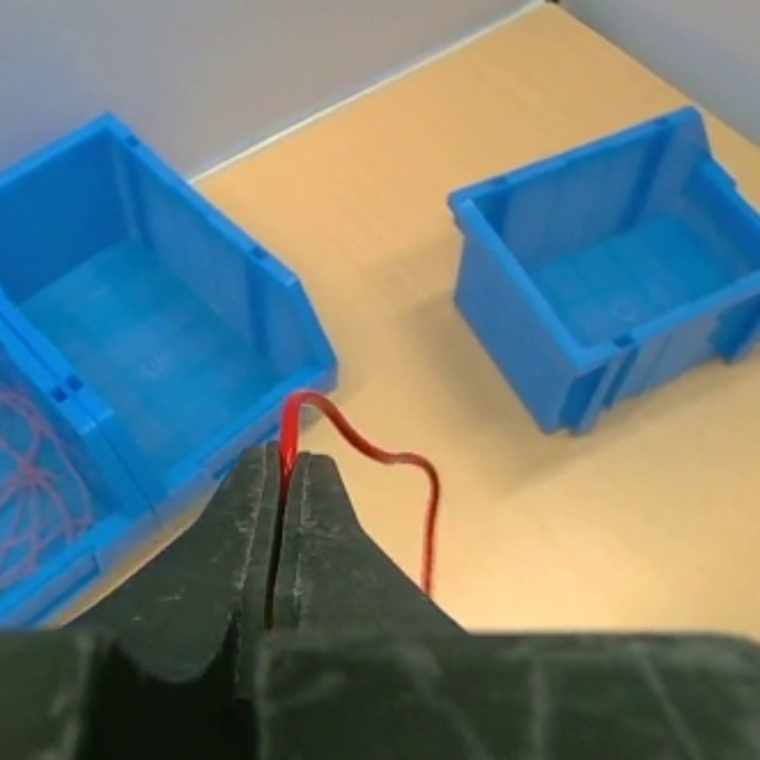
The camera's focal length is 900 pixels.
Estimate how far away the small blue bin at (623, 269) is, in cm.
68.5
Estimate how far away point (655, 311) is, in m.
0.68
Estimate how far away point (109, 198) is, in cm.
66.5
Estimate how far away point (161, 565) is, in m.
0.10
